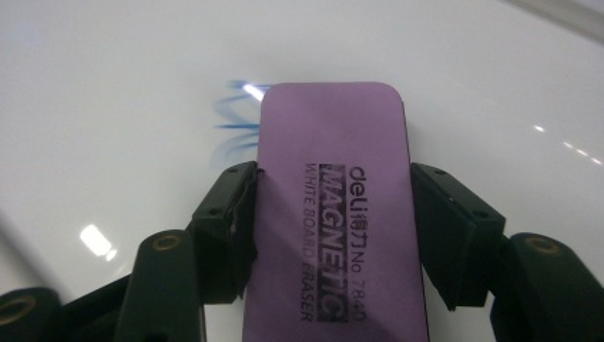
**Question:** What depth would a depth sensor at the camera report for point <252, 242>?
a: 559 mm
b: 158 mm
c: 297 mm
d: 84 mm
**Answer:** d

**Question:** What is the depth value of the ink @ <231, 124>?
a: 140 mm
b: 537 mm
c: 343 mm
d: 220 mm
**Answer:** a

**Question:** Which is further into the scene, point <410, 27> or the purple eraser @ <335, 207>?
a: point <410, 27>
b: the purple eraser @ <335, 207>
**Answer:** a

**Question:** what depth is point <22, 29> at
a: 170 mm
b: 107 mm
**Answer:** a

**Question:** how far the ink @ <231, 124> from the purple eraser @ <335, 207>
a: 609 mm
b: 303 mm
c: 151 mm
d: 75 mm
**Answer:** d

